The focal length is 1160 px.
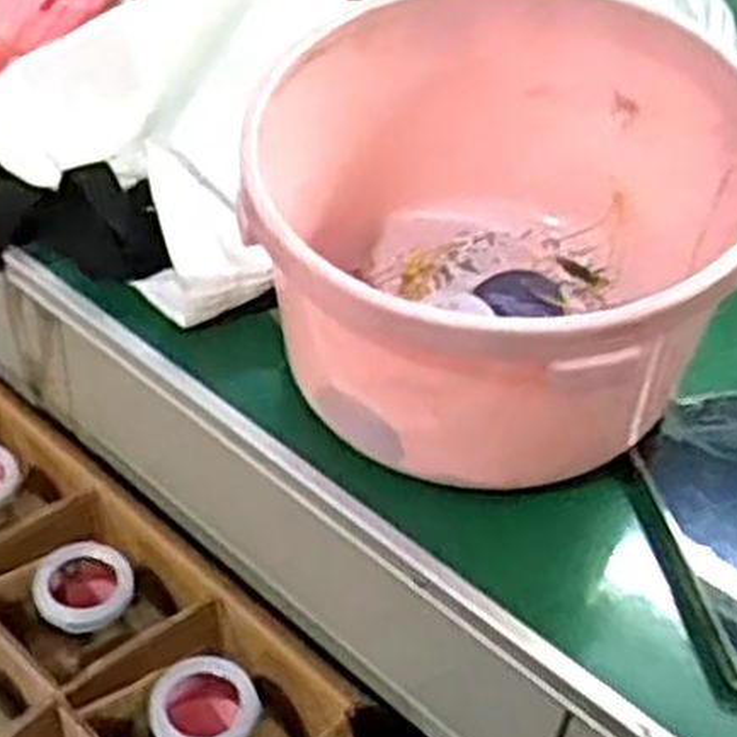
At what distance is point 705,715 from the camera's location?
0.49 meters

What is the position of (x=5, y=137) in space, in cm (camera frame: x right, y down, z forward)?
(-21.7, -13.9, 69.0)

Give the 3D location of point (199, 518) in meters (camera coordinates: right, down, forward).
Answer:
(-0.104, 0.093, 0.708)

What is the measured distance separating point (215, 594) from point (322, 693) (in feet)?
0.29

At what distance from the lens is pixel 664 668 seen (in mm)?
503

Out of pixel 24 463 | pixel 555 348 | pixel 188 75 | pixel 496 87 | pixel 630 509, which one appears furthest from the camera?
pixel 24 463

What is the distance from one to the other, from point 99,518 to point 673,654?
37.5 cm

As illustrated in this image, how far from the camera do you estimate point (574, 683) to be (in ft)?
1.55

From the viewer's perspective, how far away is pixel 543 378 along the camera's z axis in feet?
1.46

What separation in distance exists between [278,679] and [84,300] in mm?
244

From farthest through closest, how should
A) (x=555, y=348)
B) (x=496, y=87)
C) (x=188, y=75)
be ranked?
(x=188, y=75), (x=496, y=87), (x=555, y=348)

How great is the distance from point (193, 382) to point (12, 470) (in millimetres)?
219

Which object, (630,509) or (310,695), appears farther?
(310,695)

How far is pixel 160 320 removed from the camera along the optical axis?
622 mm

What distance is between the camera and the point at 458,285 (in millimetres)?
630

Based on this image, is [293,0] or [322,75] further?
[293,0]

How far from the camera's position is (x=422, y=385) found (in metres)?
0.48

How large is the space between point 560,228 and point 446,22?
133mm

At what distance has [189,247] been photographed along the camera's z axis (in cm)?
61.4

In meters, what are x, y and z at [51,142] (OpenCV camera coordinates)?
(-0.189, -0.135, 0.688)

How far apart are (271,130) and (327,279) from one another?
0.13 meters

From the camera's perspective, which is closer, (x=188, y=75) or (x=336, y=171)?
(x=336, y=171)

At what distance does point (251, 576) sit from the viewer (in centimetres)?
69.4
